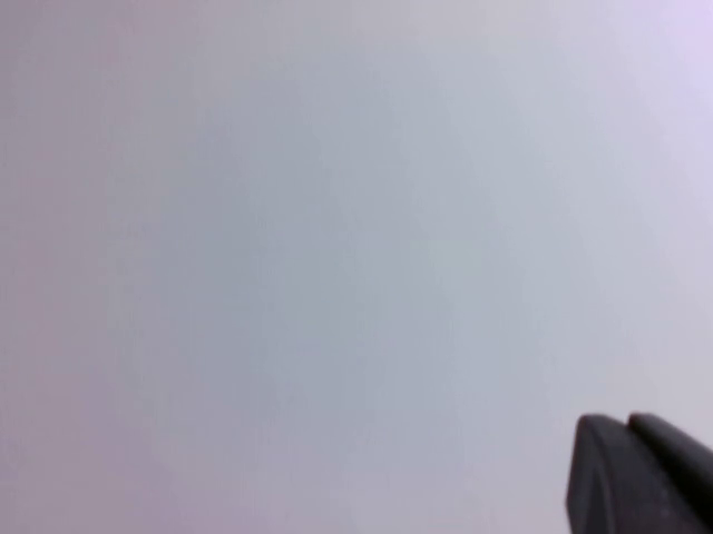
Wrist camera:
the depth at the point at (520,239)? 0.372m
the depth at the point at (341,231)? 0.374m
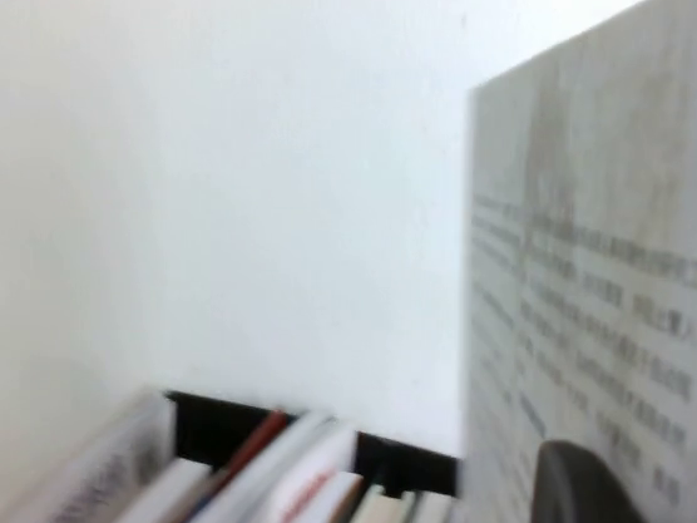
the depth at the point at (123,290)? 0.518m
the depth at the point at (410,390)? 0.473m
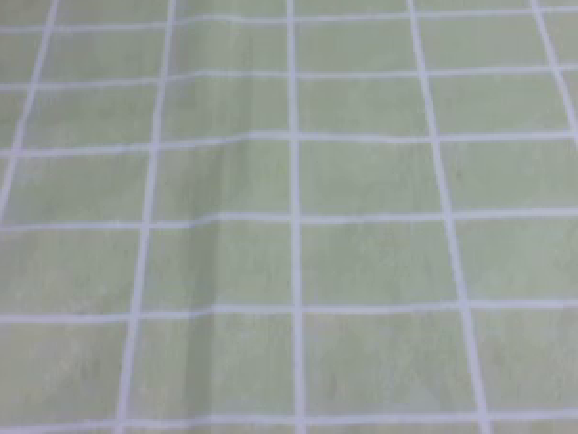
the depth at the point at (400,69)? 0.426m
the depth at the point at (479,106)? 0.408m
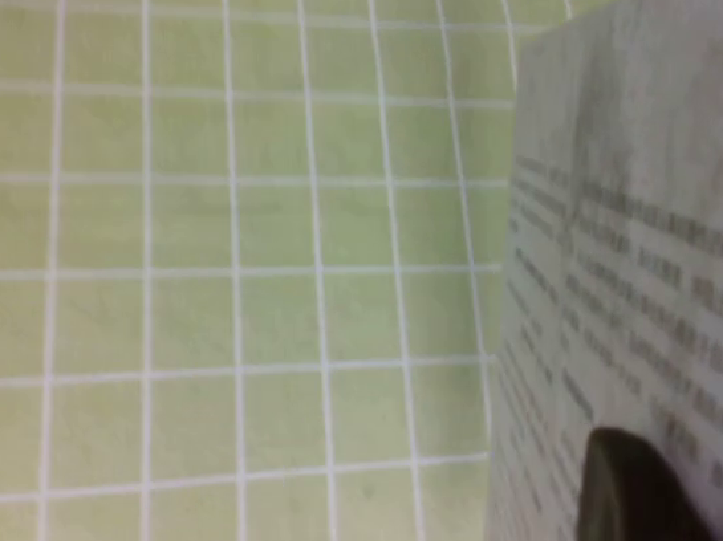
the depth at the point at (236,15)? 0.408m
the depth at the point at (108,78)? 0.384m
